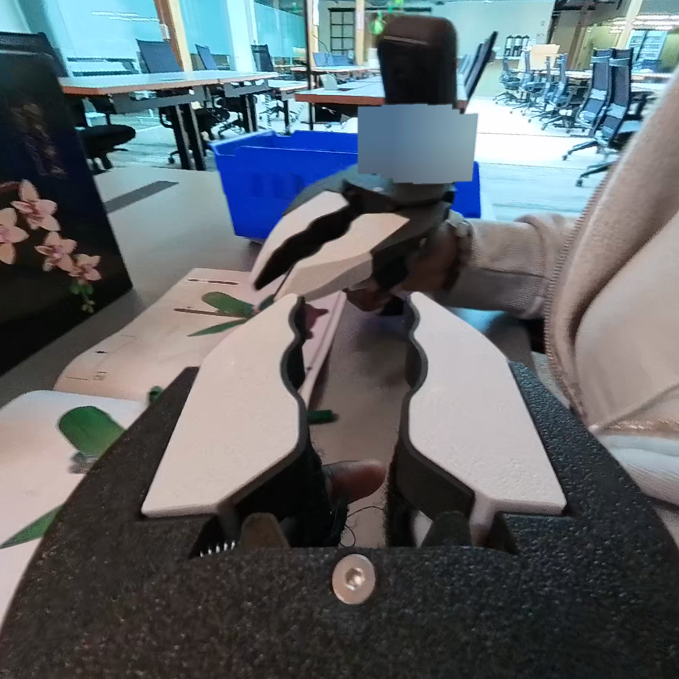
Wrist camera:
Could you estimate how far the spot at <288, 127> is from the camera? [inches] 176.1 inches
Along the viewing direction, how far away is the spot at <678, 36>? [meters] 4.588 meters
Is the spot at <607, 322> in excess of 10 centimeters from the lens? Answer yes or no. Yes
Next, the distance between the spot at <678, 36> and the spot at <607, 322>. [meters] 7.479 meters
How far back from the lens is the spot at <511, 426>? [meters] 0.075 meters
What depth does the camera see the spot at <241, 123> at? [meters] 3.992 meters
